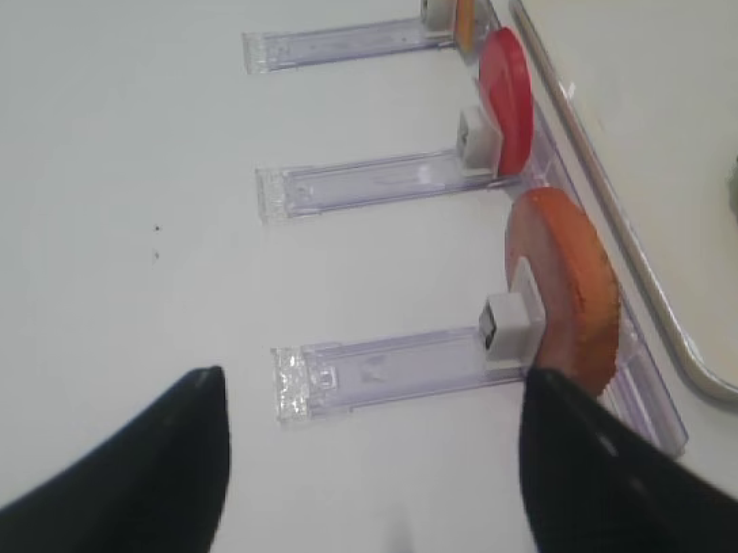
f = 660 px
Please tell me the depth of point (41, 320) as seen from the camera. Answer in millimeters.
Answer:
about 363 mm
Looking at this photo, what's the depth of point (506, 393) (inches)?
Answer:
about 13.1 in
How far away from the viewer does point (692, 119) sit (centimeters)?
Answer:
about 43.0 cm
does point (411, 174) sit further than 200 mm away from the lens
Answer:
yep
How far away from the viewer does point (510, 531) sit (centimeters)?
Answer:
about 29.9 cm
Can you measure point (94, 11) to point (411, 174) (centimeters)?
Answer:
about 29.8 cm
